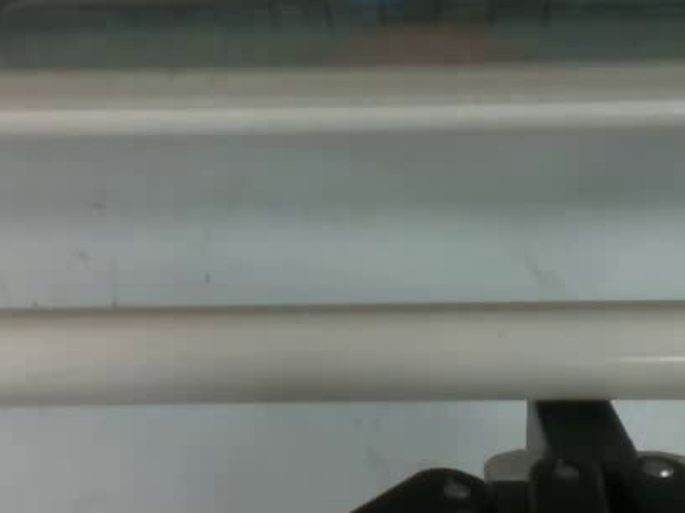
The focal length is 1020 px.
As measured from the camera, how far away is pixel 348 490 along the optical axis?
322mm

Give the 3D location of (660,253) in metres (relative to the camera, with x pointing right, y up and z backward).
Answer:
(0.110, 0.001, -0.348)

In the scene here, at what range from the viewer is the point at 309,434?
0.33 metres

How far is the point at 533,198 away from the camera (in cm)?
36.2

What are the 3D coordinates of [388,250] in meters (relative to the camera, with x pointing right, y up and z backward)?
(0.016, 0.002, -0.358)

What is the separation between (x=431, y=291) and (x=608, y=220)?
6.8cm

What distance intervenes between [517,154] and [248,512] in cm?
15.8

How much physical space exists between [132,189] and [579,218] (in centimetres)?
16.2

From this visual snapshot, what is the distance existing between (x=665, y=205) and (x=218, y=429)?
6.80 inches

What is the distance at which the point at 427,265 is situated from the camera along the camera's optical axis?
0.35 meters

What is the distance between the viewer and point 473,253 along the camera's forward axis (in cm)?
35.5

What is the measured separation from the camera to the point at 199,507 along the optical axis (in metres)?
0.32

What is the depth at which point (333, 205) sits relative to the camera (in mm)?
368

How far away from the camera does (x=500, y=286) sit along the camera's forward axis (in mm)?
349

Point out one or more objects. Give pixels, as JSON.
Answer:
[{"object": "door handle", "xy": [404, 353]}]
